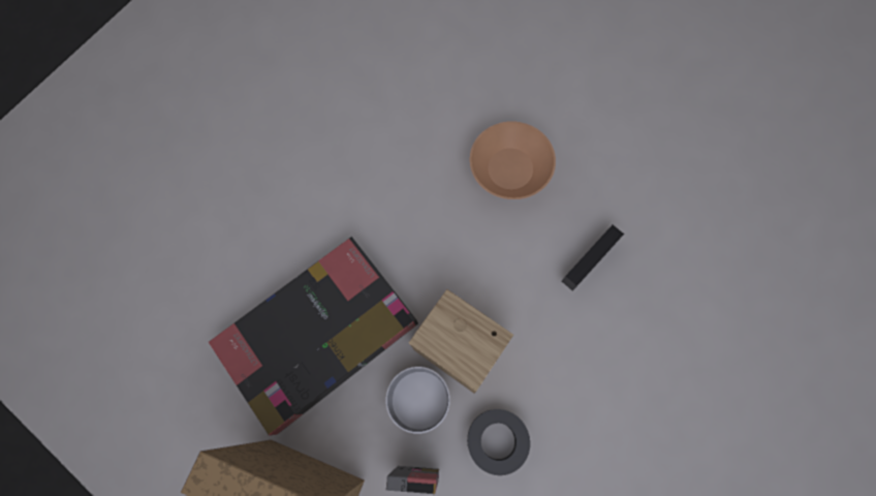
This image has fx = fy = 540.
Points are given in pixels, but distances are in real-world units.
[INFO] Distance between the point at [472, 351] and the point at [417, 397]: 8.9 cm
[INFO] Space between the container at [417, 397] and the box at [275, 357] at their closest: 3.0 cm
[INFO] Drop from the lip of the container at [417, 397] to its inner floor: 2.9 cm
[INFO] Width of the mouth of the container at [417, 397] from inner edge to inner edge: 5.6 cm
